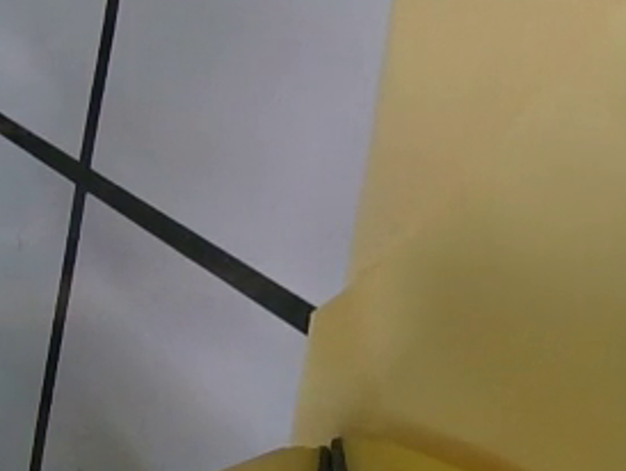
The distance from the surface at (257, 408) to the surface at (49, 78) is 7.6 cm.
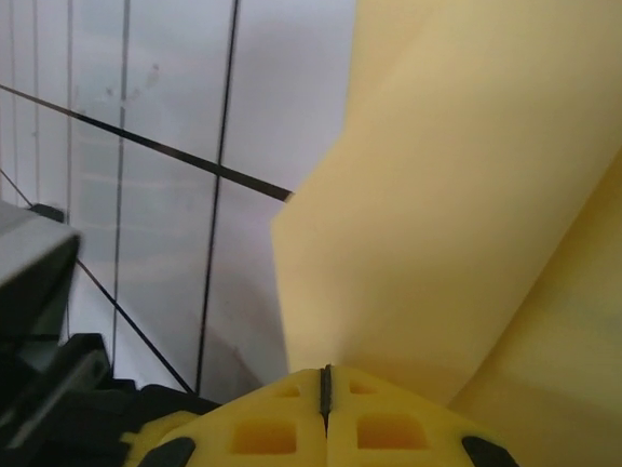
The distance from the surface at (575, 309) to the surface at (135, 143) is 20.3 cm.
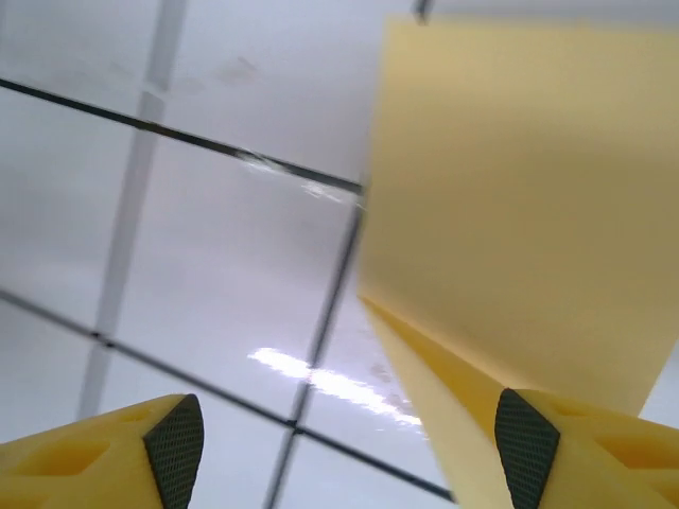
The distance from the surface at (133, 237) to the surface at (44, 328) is 7.2 cm.
